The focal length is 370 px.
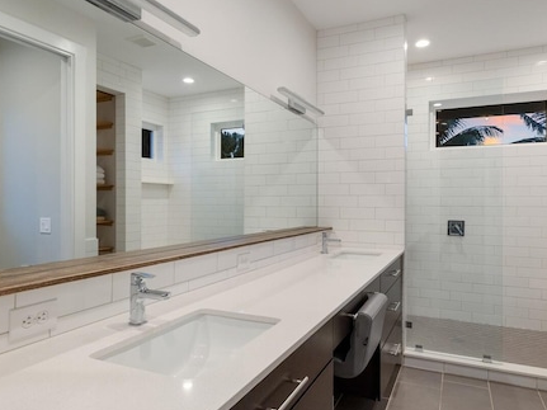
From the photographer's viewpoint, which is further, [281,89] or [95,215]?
[281,89]

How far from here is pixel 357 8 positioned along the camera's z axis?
270 centimetres

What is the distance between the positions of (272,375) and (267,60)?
200 cm

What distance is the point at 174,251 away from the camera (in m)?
1.53

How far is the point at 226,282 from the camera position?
1.68 m

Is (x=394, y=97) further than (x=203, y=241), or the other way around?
(x=394, y=97)

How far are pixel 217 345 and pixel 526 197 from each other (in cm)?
311

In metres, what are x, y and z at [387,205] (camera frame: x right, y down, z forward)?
(0.90, 0.00, 2.84)

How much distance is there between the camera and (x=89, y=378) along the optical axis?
2.59 ft

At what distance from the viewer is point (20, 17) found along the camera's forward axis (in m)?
1.02

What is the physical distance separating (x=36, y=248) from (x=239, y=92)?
1.32m

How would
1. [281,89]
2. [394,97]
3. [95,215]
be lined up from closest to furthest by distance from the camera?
[95,215] → [281,89] → [394,97]

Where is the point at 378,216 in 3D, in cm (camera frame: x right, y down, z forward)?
(84, 9, 288)

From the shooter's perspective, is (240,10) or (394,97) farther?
(394,97)

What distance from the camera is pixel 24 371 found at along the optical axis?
0.82 m

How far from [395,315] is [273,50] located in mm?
1972

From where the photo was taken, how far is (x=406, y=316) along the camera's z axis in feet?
9.94

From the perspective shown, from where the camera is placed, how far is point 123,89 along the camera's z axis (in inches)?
54.2

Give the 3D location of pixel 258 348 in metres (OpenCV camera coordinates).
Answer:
(-0.04, 0.37, 0.94)

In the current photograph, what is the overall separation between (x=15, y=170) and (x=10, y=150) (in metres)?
0.06

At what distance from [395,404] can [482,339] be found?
42.2 inches

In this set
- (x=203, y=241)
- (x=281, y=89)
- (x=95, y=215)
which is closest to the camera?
(x=95, y=215)

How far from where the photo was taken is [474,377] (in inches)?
106
